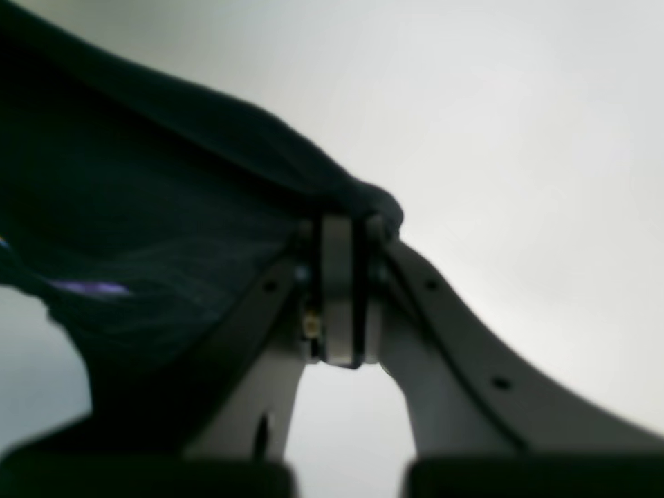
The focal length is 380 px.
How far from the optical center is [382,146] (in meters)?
0.361

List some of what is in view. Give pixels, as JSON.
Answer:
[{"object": "t-shirt", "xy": [116, 208]}]

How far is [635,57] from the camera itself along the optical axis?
12.53 inches

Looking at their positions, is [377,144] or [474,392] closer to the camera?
[474,392]

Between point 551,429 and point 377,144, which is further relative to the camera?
point 377,144

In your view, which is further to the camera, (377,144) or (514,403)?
(377,144)

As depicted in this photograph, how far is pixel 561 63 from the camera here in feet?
1.056

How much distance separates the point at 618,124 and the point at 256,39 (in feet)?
1.129

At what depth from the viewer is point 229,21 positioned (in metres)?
0.315

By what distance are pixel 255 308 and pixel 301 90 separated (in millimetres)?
303

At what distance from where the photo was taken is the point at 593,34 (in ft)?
1.025

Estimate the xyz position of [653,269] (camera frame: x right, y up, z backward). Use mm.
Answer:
(360, -23, -404)

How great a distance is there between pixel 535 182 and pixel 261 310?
0.379 m

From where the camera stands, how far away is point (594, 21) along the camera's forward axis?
30.9cm

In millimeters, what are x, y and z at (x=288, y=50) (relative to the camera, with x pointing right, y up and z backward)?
(-36, 169, -325)

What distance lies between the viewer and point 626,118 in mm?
345

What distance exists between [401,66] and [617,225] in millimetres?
285

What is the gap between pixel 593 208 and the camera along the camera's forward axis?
38.2 cm
